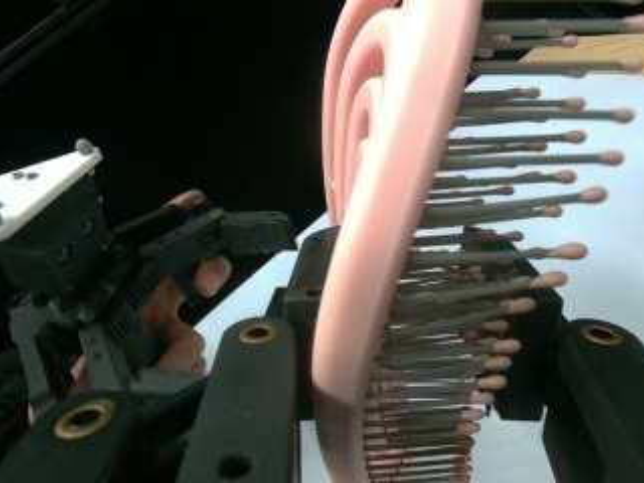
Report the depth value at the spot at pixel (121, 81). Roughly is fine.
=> 93 centimeters from the camera.
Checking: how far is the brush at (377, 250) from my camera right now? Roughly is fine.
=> Around 6 centimeters.
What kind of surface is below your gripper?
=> A pale, flat surface.
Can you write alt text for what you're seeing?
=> A pink hairbrush with ball-tipped bristles between the black jaws of a gripper, with a hand and another black device to the left.
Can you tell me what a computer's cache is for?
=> A cache keeps recently or frequently used data somewhere quick to reach, so the computer can get it faster next time.
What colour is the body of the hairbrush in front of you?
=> The body of the hairbrush is pink.
